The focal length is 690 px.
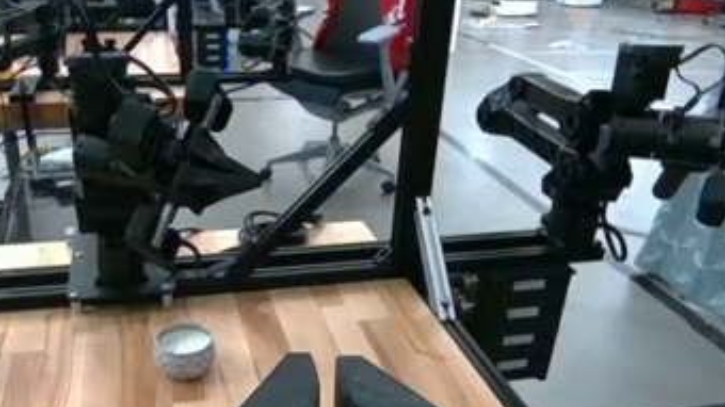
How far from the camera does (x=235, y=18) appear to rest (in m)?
2.268

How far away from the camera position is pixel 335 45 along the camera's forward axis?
4291 millimetres

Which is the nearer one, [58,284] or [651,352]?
[58,284]

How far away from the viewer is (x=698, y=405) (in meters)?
2.019

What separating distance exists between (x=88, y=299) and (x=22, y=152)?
6.296 feet

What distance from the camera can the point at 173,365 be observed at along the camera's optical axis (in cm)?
68.1

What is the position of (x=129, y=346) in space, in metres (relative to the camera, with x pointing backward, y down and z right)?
(-0.720, 0.156, -0.256)

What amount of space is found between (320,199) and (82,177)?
0.328 meters

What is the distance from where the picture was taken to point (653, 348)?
227.1 cm

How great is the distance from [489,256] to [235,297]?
368mm

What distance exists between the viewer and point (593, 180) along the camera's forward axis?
38.19 inches

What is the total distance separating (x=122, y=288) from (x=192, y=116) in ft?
0.851

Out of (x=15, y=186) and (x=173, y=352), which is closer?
(x=173, y=352)

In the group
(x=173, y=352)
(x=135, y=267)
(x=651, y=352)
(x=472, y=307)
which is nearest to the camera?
(x=173, y=352)

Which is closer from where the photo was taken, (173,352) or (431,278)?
(173,352)

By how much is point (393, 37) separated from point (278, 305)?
3005 millimetres

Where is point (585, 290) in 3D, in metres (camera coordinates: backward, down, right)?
(-2.595, 0.321, 0.789)

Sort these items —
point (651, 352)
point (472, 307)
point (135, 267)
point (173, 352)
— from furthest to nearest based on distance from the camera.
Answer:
point (651, 352) > point (472, 307) > point (135, 267) > point (173, 352)

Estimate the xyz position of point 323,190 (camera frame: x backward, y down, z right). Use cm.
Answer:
(-92.1, -1.6, -5.5)

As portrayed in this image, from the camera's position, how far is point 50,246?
0.930 metres

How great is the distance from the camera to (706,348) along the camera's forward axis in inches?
90.45

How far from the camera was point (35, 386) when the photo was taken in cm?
64.0

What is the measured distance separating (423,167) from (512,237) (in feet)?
0.849
